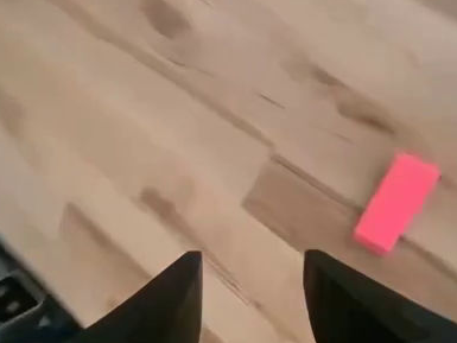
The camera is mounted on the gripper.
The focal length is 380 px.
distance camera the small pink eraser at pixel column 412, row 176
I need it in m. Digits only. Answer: 0.178
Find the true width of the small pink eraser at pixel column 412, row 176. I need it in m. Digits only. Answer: 0.020
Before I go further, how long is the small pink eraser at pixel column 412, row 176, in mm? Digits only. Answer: 49
